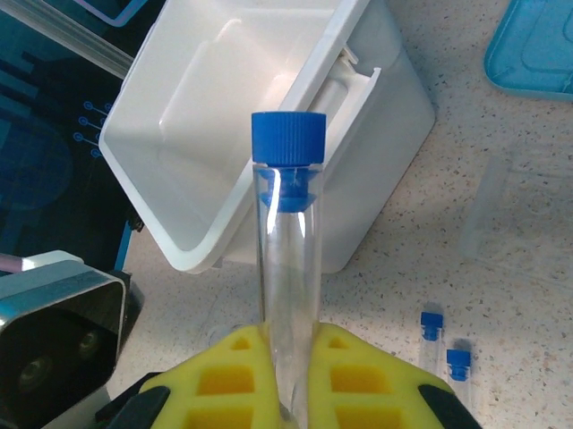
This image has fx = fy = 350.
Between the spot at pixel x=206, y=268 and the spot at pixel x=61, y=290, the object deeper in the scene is the spot at pixel x=206, y=268.
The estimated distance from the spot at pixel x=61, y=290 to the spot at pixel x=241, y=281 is 34 cm.
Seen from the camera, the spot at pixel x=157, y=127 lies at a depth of 45 cm.
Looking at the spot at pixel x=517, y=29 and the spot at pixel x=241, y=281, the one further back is the spot at pixel x=241, y=281.
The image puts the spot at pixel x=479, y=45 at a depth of 32 cm.
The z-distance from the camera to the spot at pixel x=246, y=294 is 42 cm.
